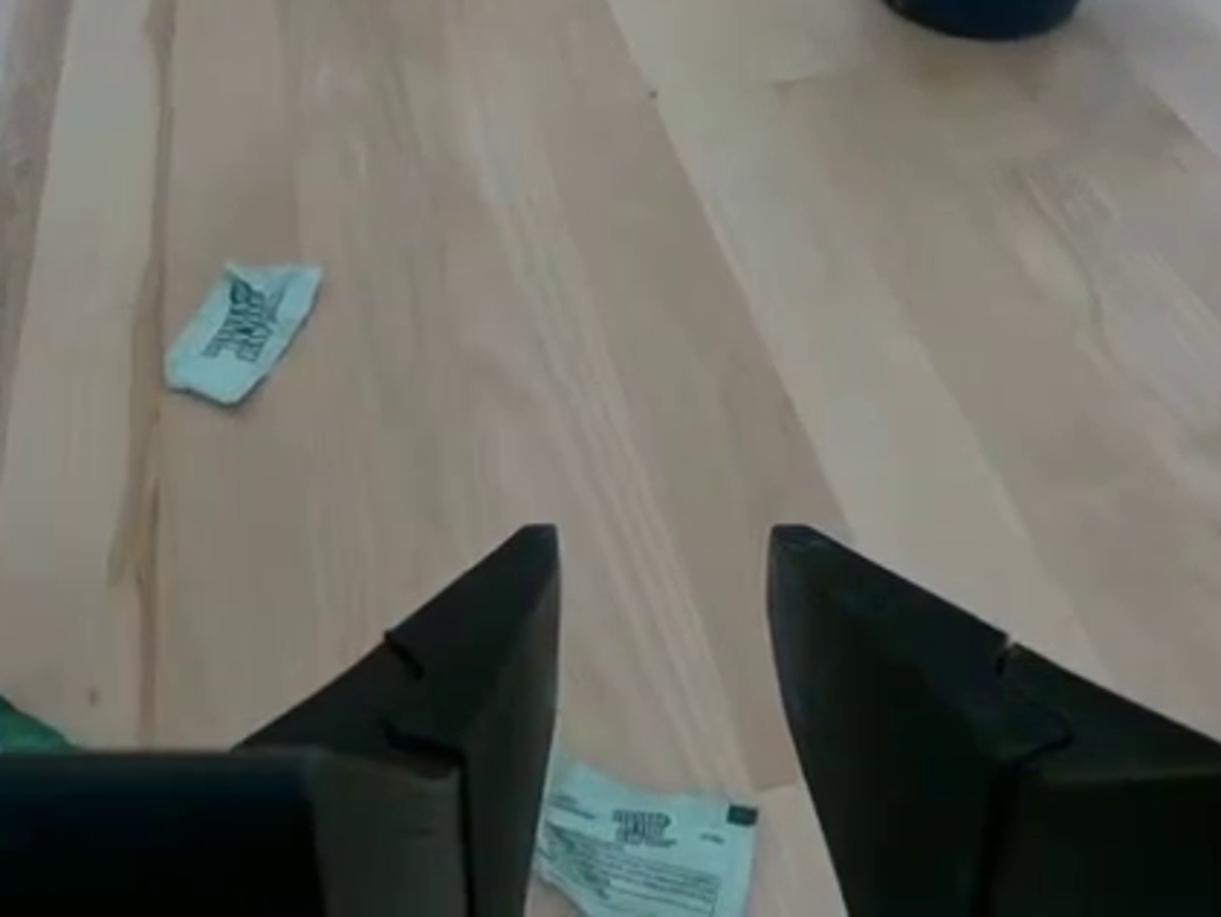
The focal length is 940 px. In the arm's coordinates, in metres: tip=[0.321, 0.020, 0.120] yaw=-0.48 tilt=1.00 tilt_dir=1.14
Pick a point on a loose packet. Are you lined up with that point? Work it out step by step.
Loose packet: at (635, 846)
Spot straight below the gripper: (657, 819)
Error right in the picture ~ -0.005 m
Error up in the picture ~ -0.005 m
Picture right, in the arm's axes = (cos(yaw), sin(yaw)) = (cos(-0.48), sin(-0.48)) = (0.887, -0.462)
Picture up, in the arm's axes = (-sin(yaw), cos(yaw)) = (0.462, 0.887)
Move = error right * picture right + error up * picture up = -0.005 * (0.887, -0.462) + (-0.005) * (0.462, 0.887) = (-0.007, -0.002) m
New position = tip + move = (0.321, 0.020) + (-0.007, -0.002) = (0.314, 0.018) m
Distance to move = sqrt((-0.007)**2 + (-0.002)**2) = 0.007 m
Lined up (within 0.02 m)? 0.007 < 0.02, so yes
